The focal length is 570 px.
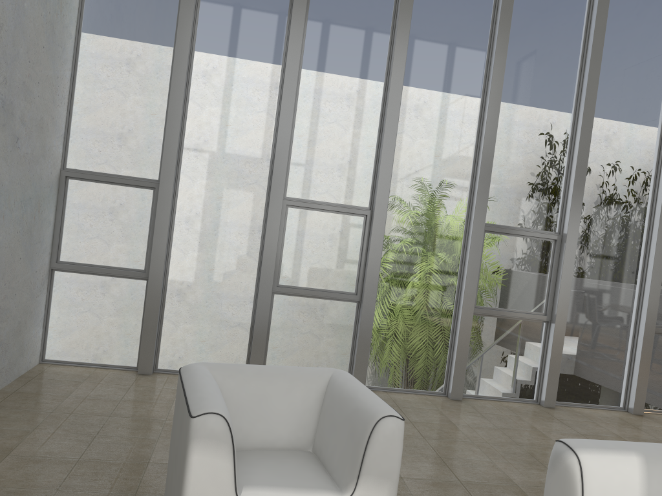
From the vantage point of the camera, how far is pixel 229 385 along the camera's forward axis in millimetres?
2515

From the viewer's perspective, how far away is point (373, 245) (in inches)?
198

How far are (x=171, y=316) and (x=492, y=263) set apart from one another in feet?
9.58

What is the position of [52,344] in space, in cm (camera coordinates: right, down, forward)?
(-232, 80, 477)

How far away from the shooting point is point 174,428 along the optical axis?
94.0 inches

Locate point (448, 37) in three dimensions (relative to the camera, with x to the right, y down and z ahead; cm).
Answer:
(106, -190, 516)

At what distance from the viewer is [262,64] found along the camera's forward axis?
194 inches

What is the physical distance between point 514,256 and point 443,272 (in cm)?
71

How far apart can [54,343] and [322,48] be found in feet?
11.1

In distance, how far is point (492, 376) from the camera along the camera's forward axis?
5.36 metres

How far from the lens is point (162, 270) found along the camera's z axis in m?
4.77

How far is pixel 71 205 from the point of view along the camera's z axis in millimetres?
4751

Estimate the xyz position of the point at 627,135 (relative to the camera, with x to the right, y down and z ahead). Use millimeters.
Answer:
(2818, -1066, 5450)

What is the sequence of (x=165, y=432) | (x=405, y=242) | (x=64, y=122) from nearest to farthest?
1. (x=165, y=432)
2. (x=64, y=122)
3. (x=405, y=242)

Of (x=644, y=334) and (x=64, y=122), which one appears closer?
(x=64, y=122)

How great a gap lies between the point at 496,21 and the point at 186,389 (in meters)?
4.42

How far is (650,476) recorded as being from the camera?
203 cm

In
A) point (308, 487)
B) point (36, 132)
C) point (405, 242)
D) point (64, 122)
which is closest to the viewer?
point (308, 487)

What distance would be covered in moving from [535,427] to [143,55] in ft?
14.6

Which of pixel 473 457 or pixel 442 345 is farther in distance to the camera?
pixel 442 345

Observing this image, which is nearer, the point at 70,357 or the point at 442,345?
the point at 70,357

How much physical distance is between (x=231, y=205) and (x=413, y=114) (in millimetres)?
1814

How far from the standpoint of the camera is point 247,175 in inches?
195
